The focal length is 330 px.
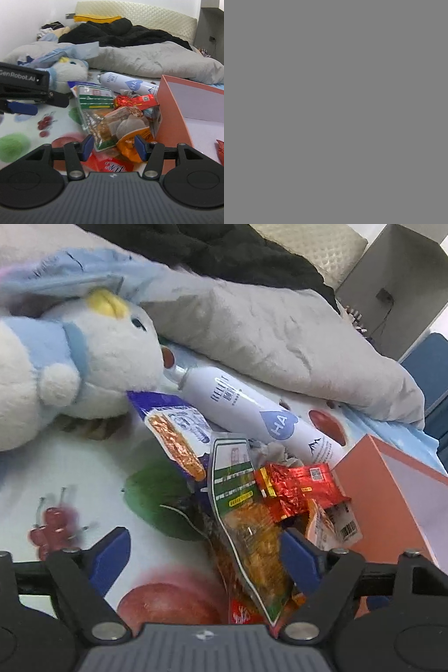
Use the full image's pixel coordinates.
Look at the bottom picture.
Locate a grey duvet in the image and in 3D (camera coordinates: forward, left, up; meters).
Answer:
(272, 327), at (0.572, -0.090, 0.221)

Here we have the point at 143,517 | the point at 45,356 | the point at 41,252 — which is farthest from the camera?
the point at 41,252

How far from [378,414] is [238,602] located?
659 mm

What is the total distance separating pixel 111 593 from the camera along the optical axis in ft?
0.665

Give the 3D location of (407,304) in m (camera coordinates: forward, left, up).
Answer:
(1.751, -1.211, 0.941)

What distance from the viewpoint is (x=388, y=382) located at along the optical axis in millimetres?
663

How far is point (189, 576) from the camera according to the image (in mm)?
246

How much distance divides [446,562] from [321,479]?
36.9 centimetres

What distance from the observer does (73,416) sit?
0.858 feet

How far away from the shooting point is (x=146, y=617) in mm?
203

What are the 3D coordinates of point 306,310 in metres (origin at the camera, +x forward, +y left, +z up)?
(0.706, -0.196, 0.323)

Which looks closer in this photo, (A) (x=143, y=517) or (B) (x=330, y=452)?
(A) (x=143, y=517)

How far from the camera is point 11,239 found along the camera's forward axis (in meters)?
0.318

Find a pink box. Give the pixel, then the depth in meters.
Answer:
(421,490), 0.437 meters

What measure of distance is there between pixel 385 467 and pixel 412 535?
7.6 cm

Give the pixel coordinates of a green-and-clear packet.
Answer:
(241, 528)

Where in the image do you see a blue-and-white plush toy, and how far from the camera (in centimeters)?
(31,380), 18.1 centimeters

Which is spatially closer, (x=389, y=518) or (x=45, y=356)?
(x=45, y=356)

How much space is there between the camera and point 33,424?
0.197m

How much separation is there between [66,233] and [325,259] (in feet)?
5.684

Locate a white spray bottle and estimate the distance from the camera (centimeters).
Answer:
(251, 407), 37.0 centimeters

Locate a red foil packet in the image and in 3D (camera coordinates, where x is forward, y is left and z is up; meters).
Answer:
(299,490), at (0.307, -0.073, -0.040)

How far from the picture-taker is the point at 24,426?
0.189m
